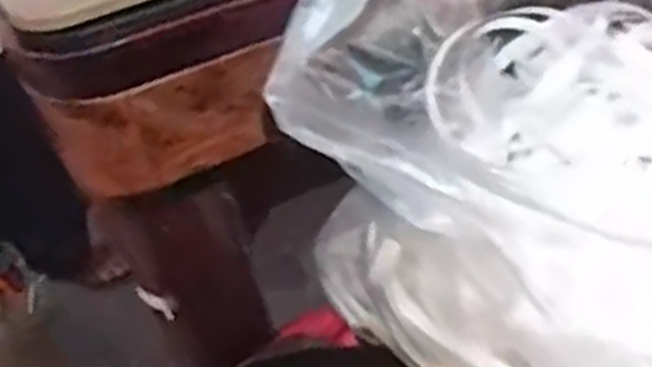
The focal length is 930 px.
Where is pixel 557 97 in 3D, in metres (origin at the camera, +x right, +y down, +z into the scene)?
(0.113, -0.041, 0.442)

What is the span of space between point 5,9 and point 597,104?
0.28 metres

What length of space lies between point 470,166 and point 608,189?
75mm

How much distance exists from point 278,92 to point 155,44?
10.6 cm

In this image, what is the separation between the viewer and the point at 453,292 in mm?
462

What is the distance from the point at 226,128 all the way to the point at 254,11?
6.6 cm

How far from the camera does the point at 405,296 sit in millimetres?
481

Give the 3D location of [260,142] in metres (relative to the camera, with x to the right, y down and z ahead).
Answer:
(-0.034, -0.022, 0.501)

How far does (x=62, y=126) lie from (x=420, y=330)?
20.2 cm

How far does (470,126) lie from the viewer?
429mm

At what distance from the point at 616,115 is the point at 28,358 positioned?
100.6 cm

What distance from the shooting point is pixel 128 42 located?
0.44 m

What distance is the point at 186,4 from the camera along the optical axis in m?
0.44

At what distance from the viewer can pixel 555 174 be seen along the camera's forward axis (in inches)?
17.63

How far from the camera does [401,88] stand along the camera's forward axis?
0.42 metres

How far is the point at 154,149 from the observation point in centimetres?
48.1

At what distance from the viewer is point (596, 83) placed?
1.461 feet

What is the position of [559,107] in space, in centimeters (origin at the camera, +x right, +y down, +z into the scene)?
(11.4, -3.7, 44.3)
